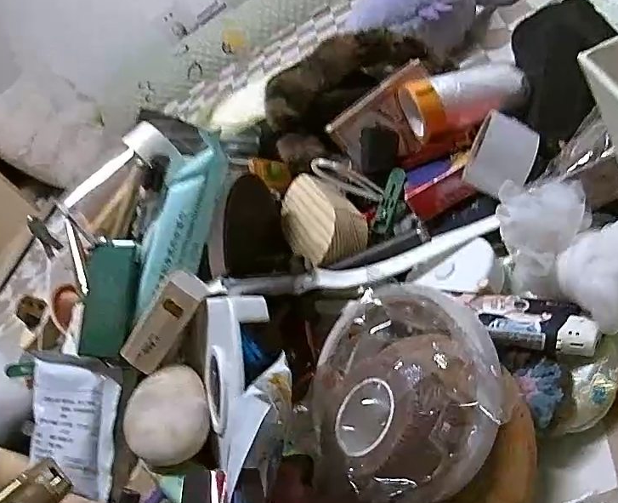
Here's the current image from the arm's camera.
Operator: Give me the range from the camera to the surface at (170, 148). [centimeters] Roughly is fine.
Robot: 29
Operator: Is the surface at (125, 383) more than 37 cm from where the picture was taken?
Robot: Nope
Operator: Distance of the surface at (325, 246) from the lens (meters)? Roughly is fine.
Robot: 0.30
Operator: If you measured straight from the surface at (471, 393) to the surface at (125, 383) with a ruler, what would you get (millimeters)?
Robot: 187
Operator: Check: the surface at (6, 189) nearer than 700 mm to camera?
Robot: Nope
